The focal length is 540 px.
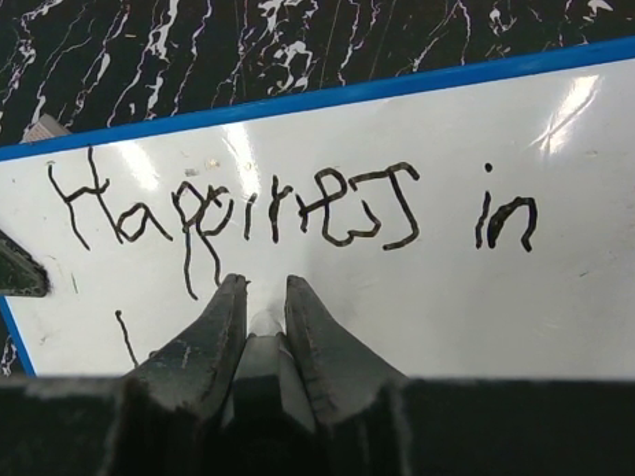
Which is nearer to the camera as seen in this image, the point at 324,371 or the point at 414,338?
the point at 324,371

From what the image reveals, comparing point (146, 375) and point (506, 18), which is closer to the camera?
point (146, 375)

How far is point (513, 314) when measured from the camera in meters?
0.192

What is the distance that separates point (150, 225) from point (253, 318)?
0.058m

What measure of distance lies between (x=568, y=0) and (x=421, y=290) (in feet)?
0.789

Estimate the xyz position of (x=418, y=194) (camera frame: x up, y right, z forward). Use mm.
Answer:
(15, 34, 186)

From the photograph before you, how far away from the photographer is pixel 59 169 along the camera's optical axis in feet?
0.727

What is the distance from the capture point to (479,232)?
0.609 ft

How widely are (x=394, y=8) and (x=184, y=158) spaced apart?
0.235m

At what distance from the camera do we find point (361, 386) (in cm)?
7.8

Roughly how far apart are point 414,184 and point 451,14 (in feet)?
0.724

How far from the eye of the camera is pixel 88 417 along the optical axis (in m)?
0.033

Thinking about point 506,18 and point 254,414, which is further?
point 506,18

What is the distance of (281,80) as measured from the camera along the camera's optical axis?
384mm

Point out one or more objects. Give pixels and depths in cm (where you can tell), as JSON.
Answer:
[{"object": "marker", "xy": [265, 362]}, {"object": "whiteboard", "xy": [601, 301], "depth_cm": 18.3}]

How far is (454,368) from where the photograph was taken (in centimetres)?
20.5

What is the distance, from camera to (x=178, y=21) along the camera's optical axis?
43.8 cm

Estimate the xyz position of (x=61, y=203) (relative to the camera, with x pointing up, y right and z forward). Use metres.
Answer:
(0.015, -0.114, 0.229)
